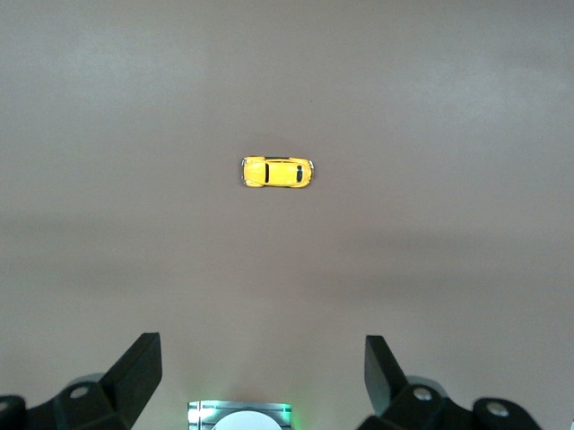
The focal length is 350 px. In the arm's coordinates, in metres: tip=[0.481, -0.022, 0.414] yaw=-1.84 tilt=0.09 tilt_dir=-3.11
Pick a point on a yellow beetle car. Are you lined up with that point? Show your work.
Yellow beetle car: at (290, 172)
Spot straight below the gripper: (273, 202)
Offset right in the image ≈ 0.027 m
Offset up in the image ≈ 0.051 m
Image right, in the arm's axes = (cos(yaw), sin(yaw)) = (cos(-1.84), sin(-1.84)) = (-0.266, -0.964)
Image up, in the arm's axes = (-sin(yaw), cos(yaw)) = (0.964, -0.266)
Move = offset right · image right + offset up · image up = 0.027 · (-0.266, -0.964) + 0.051 · (0.964, -0.266) = (0.042, -0.040) m
Goal = tip + move = (0.481, -0.022) + (0.042, -0.040) = (0.523, -0.062) m
Distance to move = √(0.042² + (-0.040)²) = 0.058 m
Lined up (within 0.02 m)? 0.058 ≥ 0.02, so no
